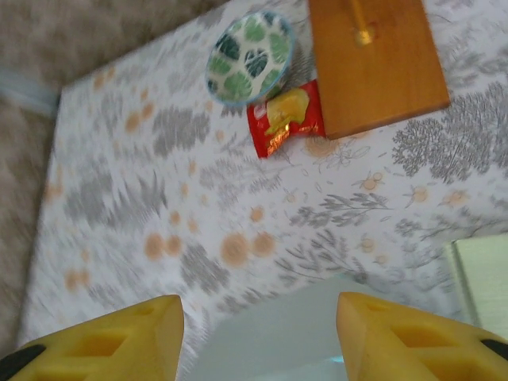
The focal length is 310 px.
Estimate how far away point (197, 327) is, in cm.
39.4
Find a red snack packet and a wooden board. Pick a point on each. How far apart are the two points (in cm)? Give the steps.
Red snack packet: pixel (294, 114), depth ≈ 35.6 cm
Wooden board: pixel (382, 82), depth ≈ 31.8 cm
Difference in the image plane ≈ 9.0 cm
Depth difference = 35.6 − 31.8 = 3.8 cm
Straight-line distance = √(difference in the image plane² + depth difference²) = √(9.0² + 3.8²) = 9.8 cm
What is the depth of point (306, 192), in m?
0.35
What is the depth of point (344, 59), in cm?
34.6
